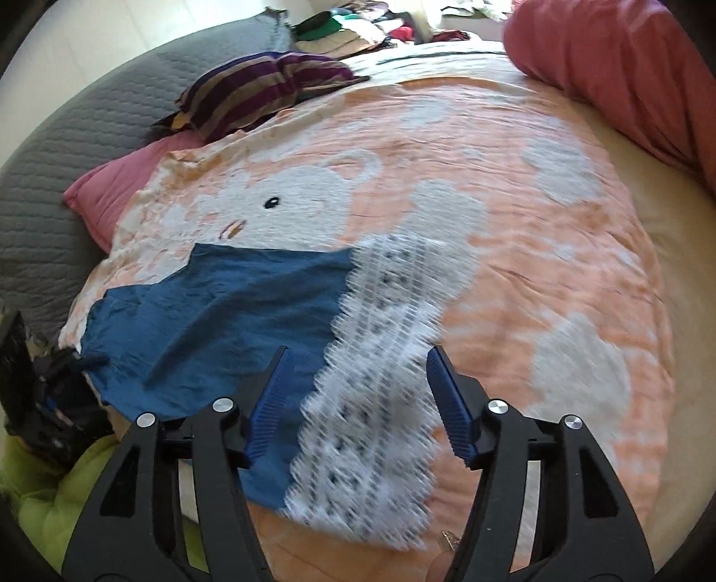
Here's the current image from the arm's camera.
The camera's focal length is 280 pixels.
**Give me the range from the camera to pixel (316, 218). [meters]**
Pixel (316, 218) sits about 0.308m away.

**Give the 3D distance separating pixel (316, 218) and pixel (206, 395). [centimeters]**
Roughly 21.9cm.

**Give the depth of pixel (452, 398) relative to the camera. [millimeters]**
83mm from the camera.

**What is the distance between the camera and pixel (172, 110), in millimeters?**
The depth is 738mm.

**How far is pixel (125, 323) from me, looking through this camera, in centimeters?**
It's 29.3cm away.

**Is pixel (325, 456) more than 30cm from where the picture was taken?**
nope

